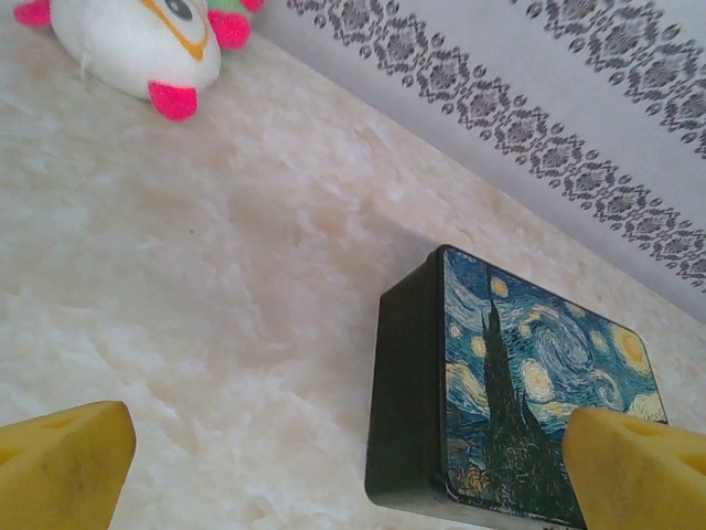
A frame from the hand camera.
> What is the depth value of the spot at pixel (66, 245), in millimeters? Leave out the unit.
282
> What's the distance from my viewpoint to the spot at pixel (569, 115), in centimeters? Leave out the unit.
50.2
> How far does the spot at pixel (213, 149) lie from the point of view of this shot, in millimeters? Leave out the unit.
377
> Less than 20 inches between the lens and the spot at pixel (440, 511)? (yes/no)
Yes
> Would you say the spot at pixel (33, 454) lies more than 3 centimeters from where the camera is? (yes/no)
Yes
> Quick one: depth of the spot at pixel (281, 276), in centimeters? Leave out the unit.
35.1
